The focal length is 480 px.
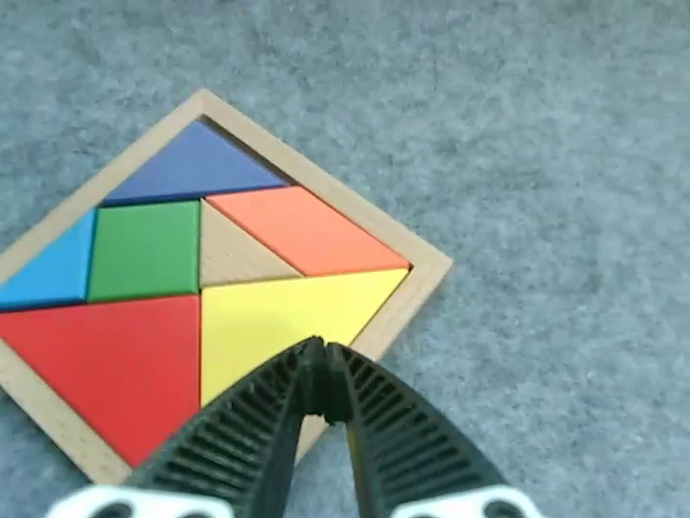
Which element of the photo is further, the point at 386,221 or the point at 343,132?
the point at 343,132

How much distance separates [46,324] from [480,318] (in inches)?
5.49

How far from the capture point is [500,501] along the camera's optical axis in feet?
0.247

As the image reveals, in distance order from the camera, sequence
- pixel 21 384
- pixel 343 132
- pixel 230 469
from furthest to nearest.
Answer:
1. pixel 343 132
2. pixel 21 384
3. pixel 230 469

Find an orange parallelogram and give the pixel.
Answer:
(301, 229)

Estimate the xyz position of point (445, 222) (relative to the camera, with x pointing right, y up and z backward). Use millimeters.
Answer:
(33, 14, -179)

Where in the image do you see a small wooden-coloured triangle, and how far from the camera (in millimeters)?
(233,256), 163 millimeters

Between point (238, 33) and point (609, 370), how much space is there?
19.7 centimetres

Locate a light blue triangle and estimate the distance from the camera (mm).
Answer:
(49, 274), 159 mm

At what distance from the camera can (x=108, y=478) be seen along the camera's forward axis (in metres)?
0.137

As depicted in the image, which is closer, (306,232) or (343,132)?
(306,232)

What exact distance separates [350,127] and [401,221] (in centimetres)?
4.6

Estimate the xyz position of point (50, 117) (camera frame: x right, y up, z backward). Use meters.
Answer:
(-0.122, 0.057, -0.193)

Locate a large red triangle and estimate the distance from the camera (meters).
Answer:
(119, 362), 0.148 meters

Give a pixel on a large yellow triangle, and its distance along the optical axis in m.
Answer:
[286,321], 0.154 m

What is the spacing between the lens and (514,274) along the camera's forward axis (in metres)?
0.172

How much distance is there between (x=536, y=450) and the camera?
15.1 cm

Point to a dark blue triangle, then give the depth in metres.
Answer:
(192,165), 0.180 metres

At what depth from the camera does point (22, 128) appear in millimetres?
191

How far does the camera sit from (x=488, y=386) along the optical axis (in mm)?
157

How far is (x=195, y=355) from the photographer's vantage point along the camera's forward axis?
14.9 centimetres

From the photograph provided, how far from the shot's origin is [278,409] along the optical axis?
99 millimetres

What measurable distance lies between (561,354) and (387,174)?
8.9 centimetres
